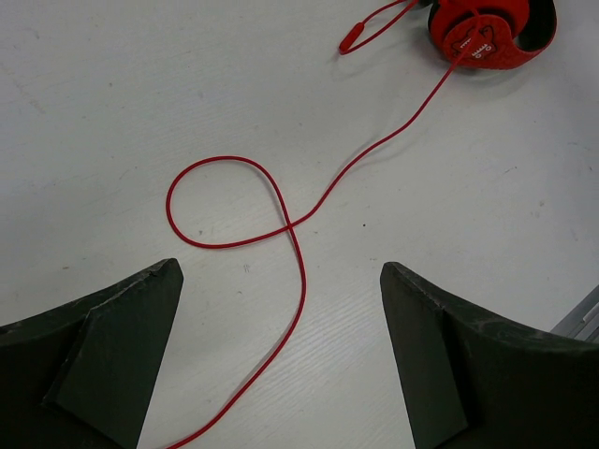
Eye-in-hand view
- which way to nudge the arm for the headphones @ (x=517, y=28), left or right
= right
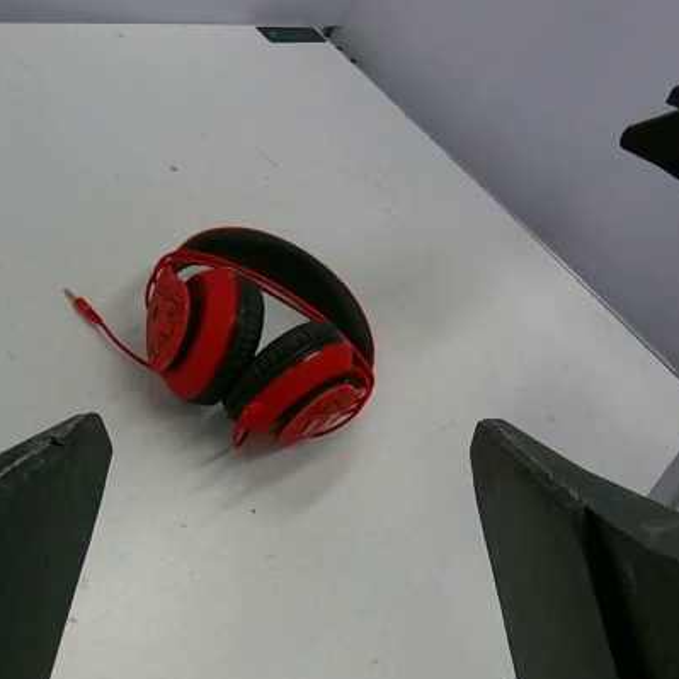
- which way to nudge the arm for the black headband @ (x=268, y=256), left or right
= left
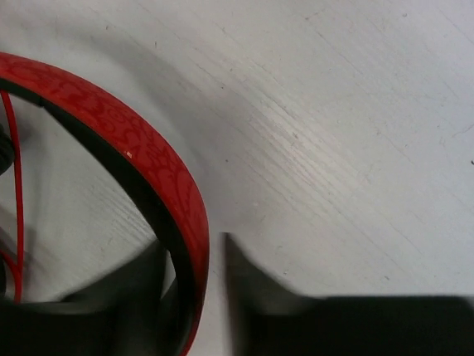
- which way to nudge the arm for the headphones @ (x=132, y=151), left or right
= left
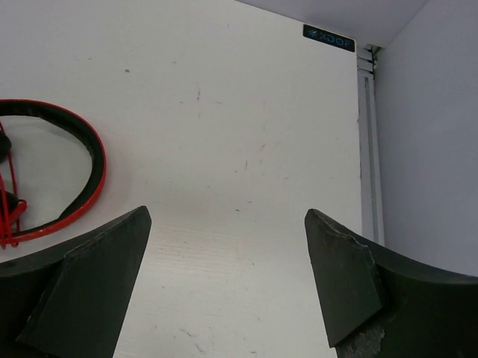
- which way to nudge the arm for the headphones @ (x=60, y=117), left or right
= left
